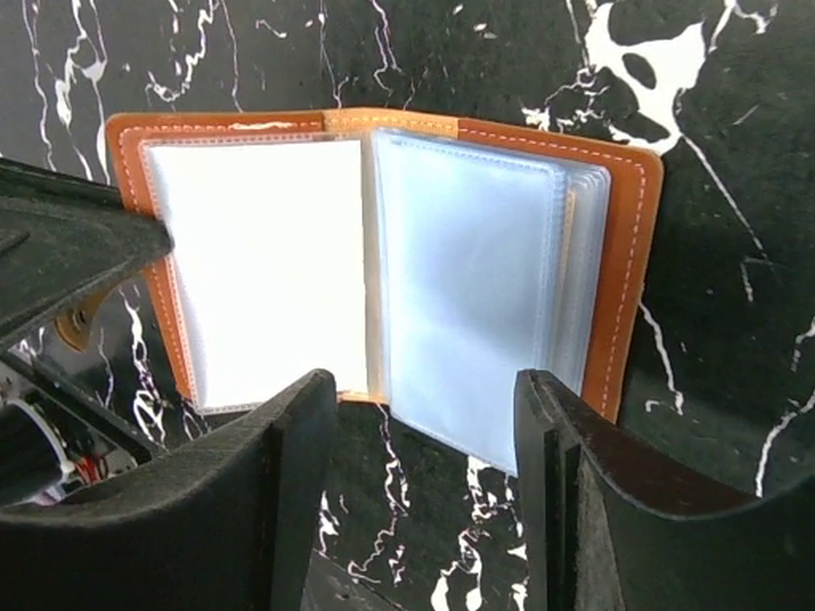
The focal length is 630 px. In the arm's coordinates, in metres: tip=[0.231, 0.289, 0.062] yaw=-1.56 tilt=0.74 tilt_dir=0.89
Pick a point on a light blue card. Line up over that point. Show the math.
Light blue card: at (464, 299)
Where the gripper would land: (494, 330)
Error right in the image ≈ -0.010 m
Error up in the image ≈ 0.007 m
Image right, in the arm's axes = (cos(yaw), sin(yaw)) = (cos(-1.56), sin(-1.56)) = (0.011, -1.000)
Image up, in the arm's axes = (-sin(yaw), cos(yaw)) = (1.000, 0.011)
Move = error right × image right + error up × image up = -0.010 × (0.011, -1.000) + 0.007 × (1.000, 0.011) = (0.007, 0.010) m
Target = tip + move = (0.231, 0.289) + (0.007, 0.010) = (0.238, 0.299) m
Distance to move = √(0.007² + 0.010²) = 0.012 m
Lined up before the move (within 0.02 m)? 0.012 < 0.02, so yes
